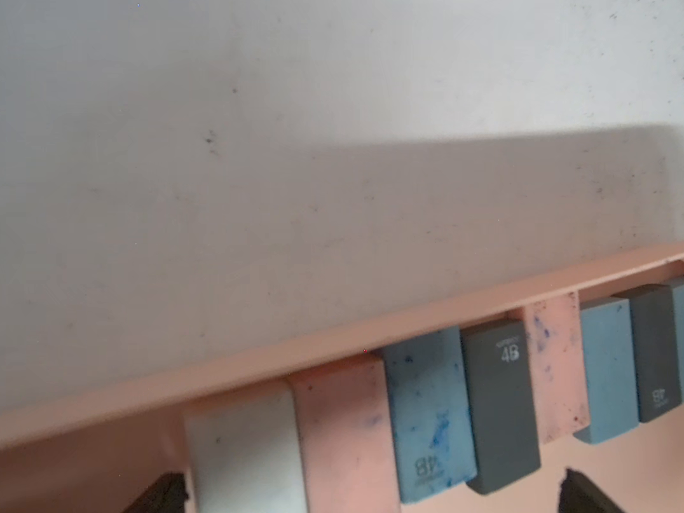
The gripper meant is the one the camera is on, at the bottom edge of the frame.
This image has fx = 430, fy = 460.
**Question:** Robot, how far are your fingertips from the black eraser at pixel (653, 326), in inches? Number only.
**Answer:** 5.0

**Question:** Robot, how far are your fingertips from the dark grey eraser at pixel (496, 381), in inches? Number only.
**Answer:** 2.1

**Question:** Robot, how far are your fingertips from the blue eraser at pixel (424, 371), in inches? Number only.
**Answer:** 1.3

